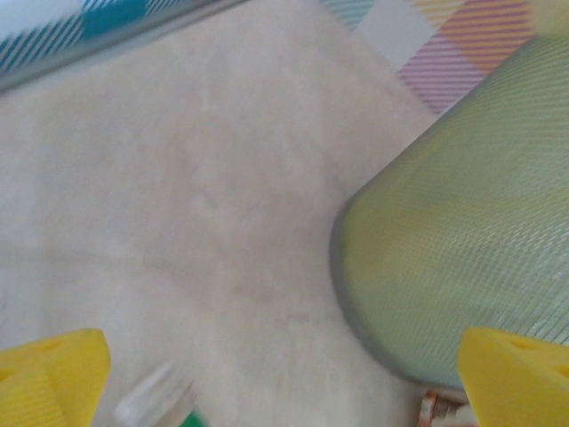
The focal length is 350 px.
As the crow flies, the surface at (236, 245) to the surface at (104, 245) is 0.10 m.
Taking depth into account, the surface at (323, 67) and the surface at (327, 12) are 0.12 m apart.
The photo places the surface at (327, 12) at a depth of 0.50 m.
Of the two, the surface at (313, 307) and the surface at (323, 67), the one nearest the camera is the surface at (313, 307).
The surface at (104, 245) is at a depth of 0.25 m.
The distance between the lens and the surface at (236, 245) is 0.29 m.
